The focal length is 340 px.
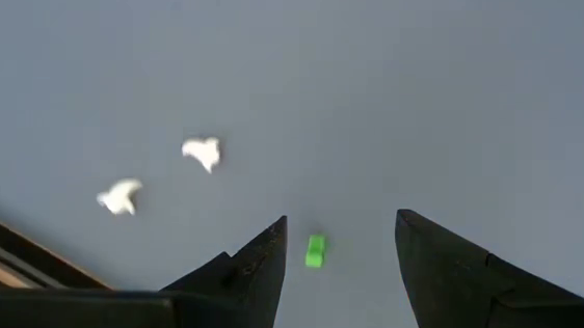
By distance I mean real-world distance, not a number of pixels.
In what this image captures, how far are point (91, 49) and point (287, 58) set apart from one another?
0.149 meters

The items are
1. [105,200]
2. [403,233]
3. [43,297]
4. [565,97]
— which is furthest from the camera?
[105,200]

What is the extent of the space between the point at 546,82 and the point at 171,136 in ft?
0.869

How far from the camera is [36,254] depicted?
29.5 cm

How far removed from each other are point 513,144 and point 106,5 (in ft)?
1.003

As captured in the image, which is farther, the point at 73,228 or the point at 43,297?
the point at 73,228

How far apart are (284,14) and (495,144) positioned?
171mm

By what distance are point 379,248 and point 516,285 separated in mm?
201

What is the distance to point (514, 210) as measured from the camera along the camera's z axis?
0.765ft

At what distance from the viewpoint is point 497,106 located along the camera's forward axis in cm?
22.2

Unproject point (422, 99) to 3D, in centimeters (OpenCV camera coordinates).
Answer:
(9.0, -4.5, 22.8)

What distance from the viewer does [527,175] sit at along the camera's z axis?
8.95 inches

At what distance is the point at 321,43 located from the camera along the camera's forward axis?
23.1cm

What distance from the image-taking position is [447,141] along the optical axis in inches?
9.09

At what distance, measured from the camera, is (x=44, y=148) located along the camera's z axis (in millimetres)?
279

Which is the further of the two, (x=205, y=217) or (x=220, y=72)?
(x=205, y=217)

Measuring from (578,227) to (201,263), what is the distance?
0.933ft

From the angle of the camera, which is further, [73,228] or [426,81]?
[73,228]

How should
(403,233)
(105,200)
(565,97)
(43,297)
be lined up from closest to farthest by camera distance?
(43,297)
(403,233)
(565,97)
(105,200)

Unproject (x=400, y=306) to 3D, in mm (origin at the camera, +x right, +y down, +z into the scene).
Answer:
(86, 113, 261)

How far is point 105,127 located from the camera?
267 mm

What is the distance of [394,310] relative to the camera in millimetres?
262

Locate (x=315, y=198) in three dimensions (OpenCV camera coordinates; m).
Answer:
(0.018, 0.026, 0.253)
